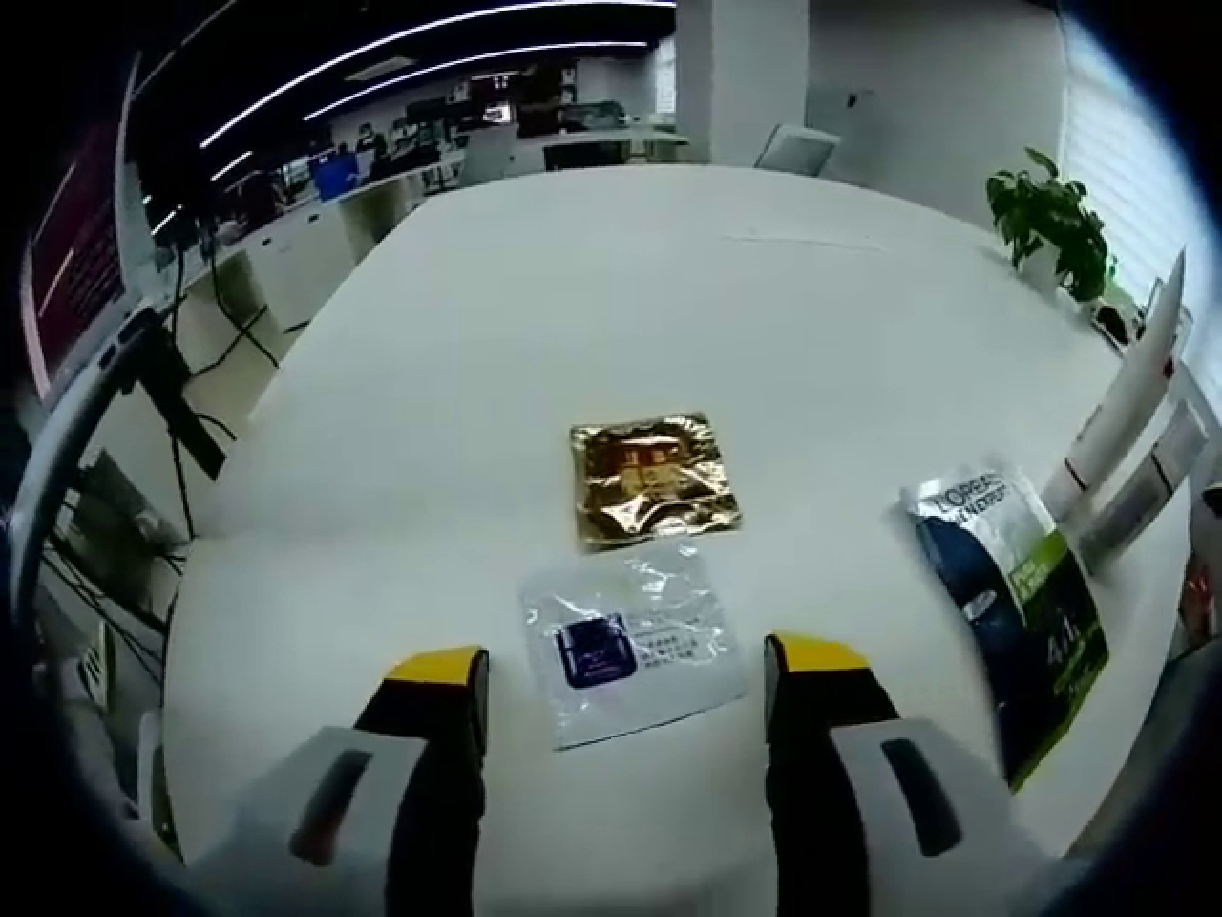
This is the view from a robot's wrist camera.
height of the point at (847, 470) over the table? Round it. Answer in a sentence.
Measured up from the table, the point at (847, 470) is at 0 cm.
